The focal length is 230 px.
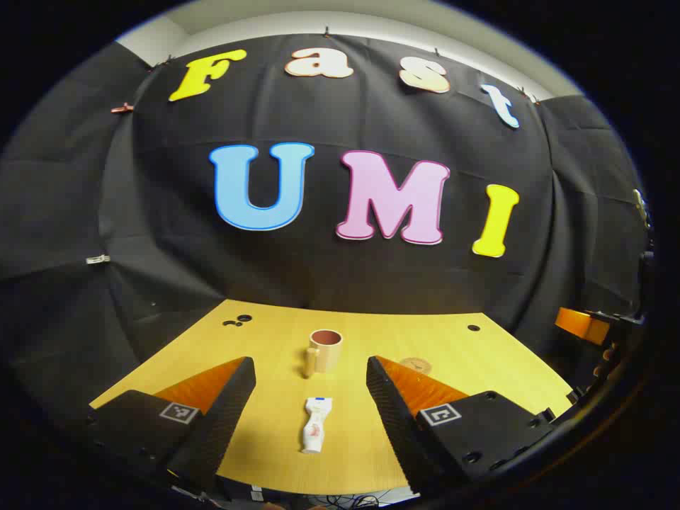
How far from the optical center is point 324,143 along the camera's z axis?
589 millimetres

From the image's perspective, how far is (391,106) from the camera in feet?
1.778

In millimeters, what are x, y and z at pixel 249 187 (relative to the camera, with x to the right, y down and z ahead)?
(-271, -239, 627)

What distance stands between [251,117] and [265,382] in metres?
0.842

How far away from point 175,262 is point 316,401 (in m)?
0.722

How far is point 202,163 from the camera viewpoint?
0.589 metres

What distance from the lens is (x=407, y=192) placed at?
0.649 meters

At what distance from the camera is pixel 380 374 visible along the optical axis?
0.120 m

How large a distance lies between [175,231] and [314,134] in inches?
23.86

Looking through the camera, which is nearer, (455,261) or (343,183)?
(343,183)

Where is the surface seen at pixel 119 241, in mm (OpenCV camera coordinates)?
(-758, -60, 505)

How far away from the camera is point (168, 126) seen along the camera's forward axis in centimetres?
52.0

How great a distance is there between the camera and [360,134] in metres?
0.580

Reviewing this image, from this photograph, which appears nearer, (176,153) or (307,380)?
(307,380)

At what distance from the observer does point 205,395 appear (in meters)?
0.079

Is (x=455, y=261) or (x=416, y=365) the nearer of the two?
(x=416, y=365)

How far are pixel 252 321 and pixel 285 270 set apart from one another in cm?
22.7
